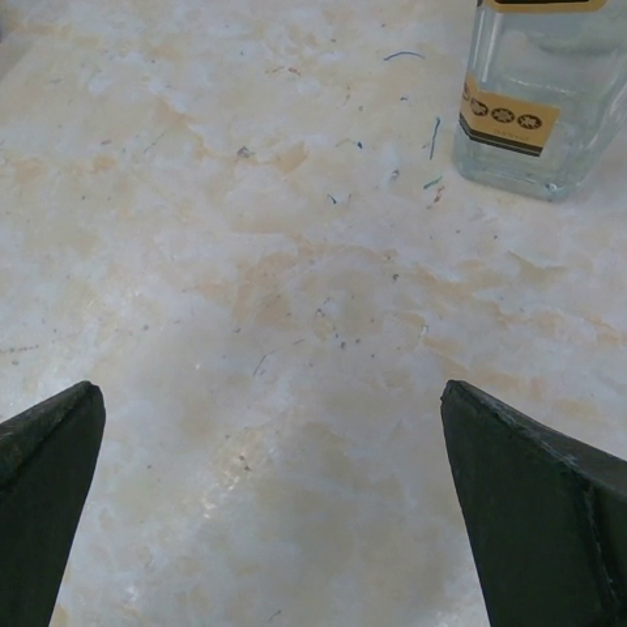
(1) What's the left-right separation from the fingertips to the labelled bottle at (x=570, y=58)? Report lengths in cm.
Solution: Right 9.8 cm.
(2) what is distance of the labelled bottle at (x=570, y=58) to the camera
Report lengths in cm.
Solution: 18.6 cm.
